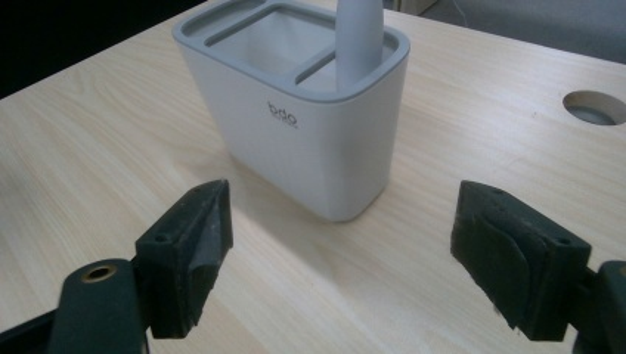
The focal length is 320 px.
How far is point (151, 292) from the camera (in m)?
0.066
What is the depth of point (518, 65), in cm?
34.0
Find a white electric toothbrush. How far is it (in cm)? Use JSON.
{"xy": [350, 65], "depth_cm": 16.0}
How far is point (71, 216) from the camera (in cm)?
26.3
